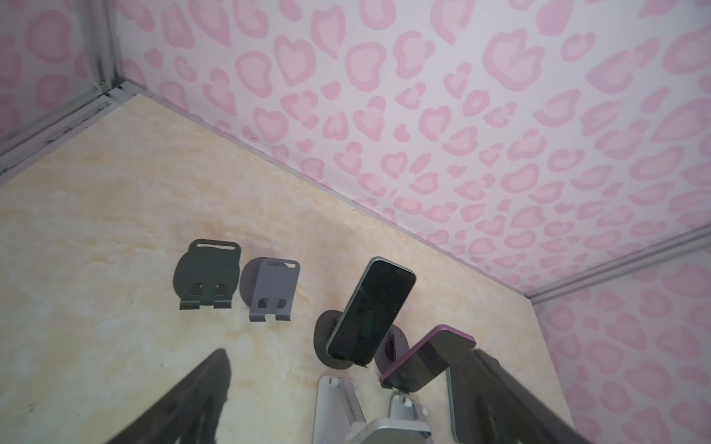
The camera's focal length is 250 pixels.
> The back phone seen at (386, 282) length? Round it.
15 cm
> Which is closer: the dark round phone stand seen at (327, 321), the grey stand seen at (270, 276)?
The grey stand
